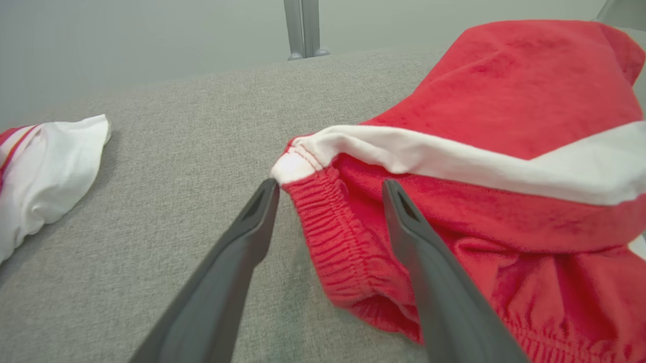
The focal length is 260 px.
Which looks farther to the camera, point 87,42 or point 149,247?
point 87,42

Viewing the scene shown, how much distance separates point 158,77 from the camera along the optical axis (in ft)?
1.806

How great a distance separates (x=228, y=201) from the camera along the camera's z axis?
0.164 m

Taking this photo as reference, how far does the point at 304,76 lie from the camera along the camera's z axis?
0.273 m

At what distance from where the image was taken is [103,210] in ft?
0.540

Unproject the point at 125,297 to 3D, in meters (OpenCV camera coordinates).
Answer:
(-0.102, 0.060, 0.130)

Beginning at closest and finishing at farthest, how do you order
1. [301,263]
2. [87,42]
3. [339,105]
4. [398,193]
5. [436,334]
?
[436,334], [398,193], [301,263], [339,105], [87,42]

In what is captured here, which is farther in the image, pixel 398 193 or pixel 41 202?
pixel 41 202

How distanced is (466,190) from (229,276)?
9.7 centimetres

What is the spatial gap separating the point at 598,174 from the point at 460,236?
0.060 m

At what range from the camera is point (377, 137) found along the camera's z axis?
4.24 inches

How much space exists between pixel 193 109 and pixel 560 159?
26.5 centimetres

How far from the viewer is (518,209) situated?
0.105 metres

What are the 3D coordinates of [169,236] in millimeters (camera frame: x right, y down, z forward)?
(-90, 32, 150)

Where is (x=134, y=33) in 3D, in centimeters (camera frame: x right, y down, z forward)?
(-37.2, -29.3, 48.1)

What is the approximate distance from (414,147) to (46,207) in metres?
0.214

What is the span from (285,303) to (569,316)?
0.401 ft

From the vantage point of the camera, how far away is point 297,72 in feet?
0.931

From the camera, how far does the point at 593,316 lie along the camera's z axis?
0.323 ft

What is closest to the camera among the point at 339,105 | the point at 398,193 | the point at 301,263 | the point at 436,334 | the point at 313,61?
the point at 436,334

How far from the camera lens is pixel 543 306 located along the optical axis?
10.2 cm

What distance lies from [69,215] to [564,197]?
273 millimetres
